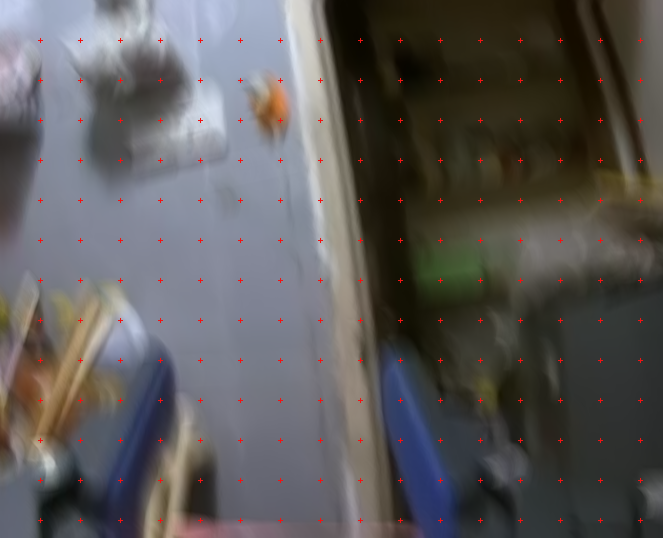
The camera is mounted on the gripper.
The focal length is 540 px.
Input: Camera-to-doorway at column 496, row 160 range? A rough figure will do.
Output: 1975 mm
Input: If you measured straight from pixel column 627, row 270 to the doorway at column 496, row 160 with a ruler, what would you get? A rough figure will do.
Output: 981 mm
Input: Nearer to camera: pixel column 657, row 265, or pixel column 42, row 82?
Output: Pixel column 42, row 82
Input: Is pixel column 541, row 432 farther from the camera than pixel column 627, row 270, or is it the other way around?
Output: Pixel column 541, row 432
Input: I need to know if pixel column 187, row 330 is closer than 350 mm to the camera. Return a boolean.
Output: False
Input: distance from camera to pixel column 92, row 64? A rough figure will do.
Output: 758 mm
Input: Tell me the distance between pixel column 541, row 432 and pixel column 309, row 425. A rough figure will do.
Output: 832 mm
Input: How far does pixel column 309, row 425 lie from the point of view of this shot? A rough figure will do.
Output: 776 mm
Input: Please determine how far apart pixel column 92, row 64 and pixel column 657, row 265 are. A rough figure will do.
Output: 1203 mm
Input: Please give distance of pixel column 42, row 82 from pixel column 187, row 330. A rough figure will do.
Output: 573 mm
